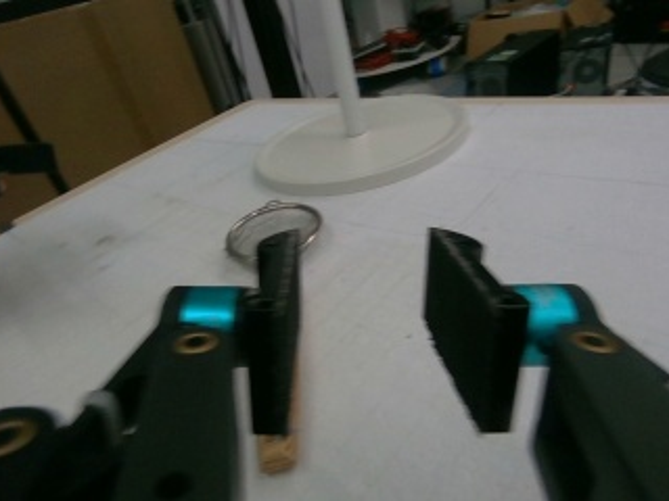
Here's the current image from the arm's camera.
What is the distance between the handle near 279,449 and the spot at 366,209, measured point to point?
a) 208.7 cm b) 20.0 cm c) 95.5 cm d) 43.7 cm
b
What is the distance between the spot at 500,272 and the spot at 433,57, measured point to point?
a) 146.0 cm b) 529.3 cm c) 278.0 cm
c
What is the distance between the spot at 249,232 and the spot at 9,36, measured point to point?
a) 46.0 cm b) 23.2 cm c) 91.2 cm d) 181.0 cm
d
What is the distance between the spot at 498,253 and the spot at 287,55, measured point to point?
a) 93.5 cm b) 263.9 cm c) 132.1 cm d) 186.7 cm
c
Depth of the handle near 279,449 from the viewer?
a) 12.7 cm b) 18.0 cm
b
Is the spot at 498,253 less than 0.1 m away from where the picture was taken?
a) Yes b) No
b
